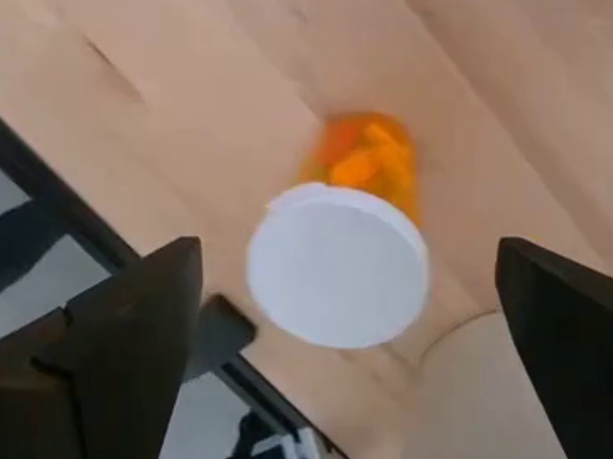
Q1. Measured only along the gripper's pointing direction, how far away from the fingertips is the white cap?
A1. 0.7 inches.

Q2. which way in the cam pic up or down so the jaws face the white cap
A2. Down.

